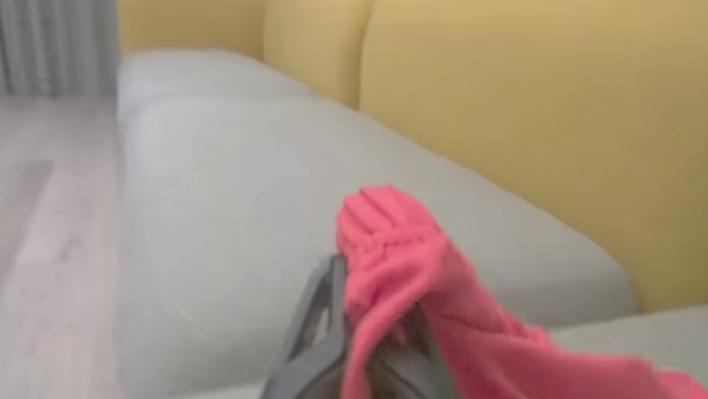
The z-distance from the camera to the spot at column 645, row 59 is 69.7 cm.
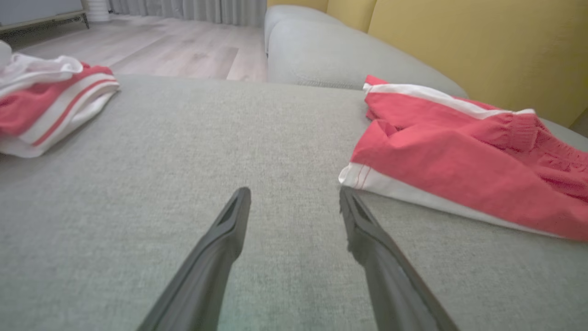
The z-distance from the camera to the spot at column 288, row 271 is 13.0 cm.
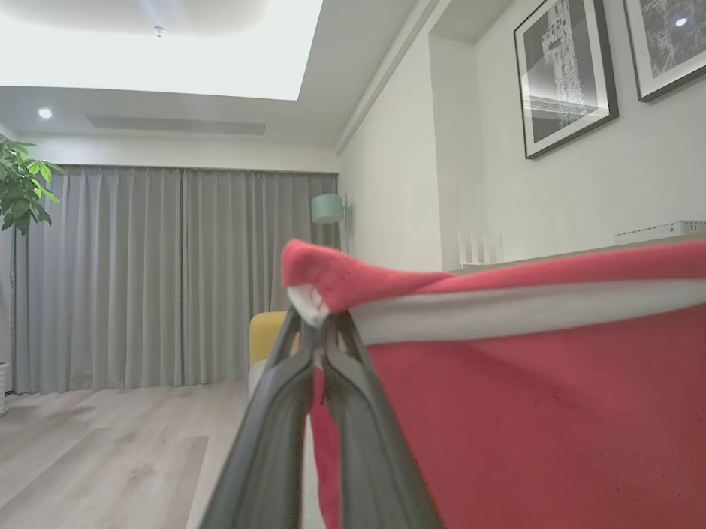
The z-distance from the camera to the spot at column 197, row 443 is 184.6 cm.
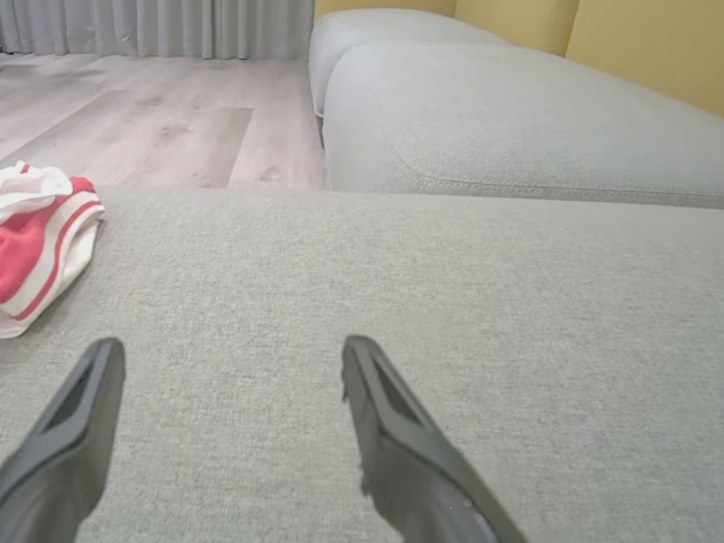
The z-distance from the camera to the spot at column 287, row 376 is 22.7 cm.
